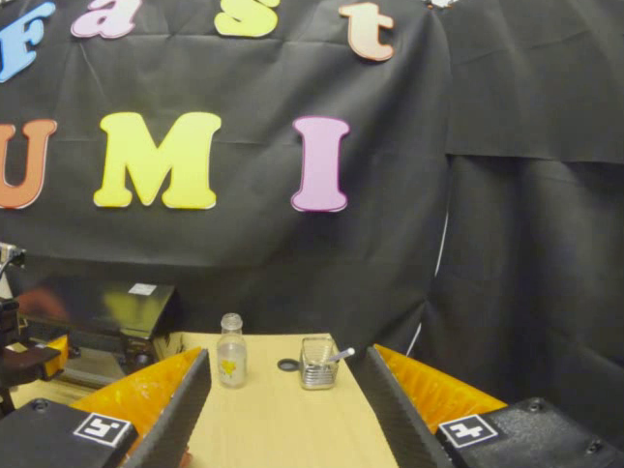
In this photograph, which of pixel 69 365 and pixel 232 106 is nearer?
pixel 69 365

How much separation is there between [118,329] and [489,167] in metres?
0.97

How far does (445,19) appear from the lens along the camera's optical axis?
2.635ft

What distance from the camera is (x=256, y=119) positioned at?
31.97 inches

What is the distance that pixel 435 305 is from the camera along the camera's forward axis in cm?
96.4

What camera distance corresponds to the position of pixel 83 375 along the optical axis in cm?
43.0

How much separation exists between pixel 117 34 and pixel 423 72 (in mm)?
1002

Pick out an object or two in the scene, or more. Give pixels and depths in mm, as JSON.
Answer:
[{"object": "small bottle", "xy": [232, 352], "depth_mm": 556}]

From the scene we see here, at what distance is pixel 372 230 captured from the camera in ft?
3.10

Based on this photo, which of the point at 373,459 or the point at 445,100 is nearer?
the point at 373,459

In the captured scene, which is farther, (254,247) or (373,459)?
(254,247)

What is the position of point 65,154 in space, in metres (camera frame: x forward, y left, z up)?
(0.661, 0.710, 0.268)

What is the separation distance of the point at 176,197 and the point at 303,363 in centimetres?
59.2

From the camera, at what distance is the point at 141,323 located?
454 mm

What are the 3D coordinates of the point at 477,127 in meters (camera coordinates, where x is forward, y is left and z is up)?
(0.771, -0.495, 0.353)

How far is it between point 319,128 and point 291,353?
700 mm

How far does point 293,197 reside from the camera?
869 millimetres

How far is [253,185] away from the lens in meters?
0.84
